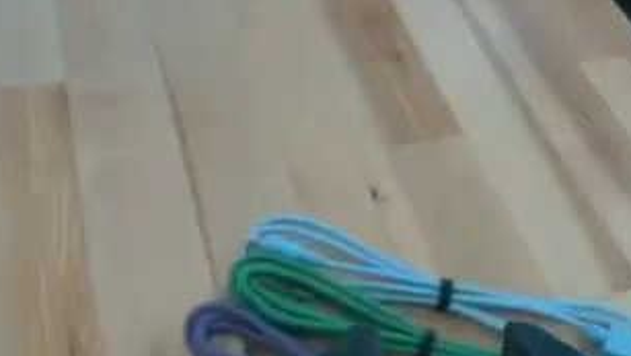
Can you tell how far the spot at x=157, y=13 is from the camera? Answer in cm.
36.4 centimetres.

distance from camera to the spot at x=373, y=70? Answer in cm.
34.9 centimetres.

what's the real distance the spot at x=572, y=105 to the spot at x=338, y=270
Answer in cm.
16.6 centimetres.

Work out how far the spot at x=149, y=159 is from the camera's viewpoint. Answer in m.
0.303 metres.

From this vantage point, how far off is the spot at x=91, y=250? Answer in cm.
27.1 centimetres.

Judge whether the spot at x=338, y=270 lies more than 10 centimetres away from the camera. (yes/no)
Yes.

